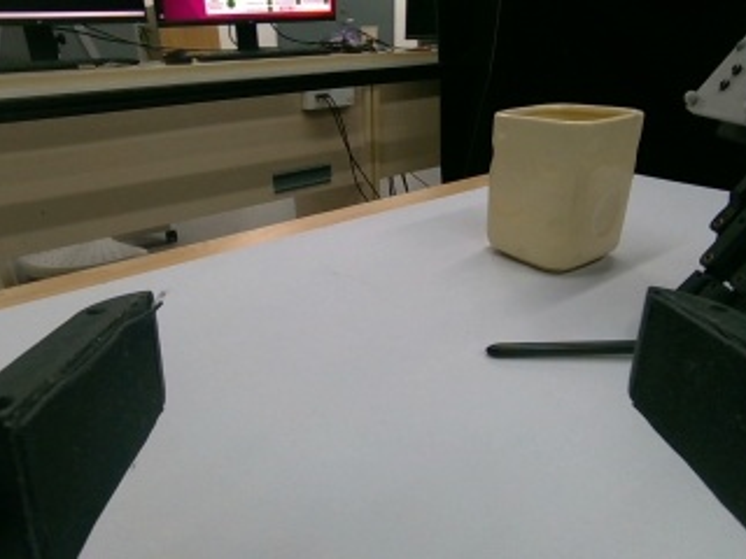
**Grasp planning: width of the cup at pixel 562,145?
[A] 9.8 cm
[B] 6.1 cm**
[A] 9.8 cm

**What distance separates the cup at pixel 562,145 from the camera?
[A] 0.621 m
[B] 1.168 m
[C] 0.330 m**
[C] 0.330 m

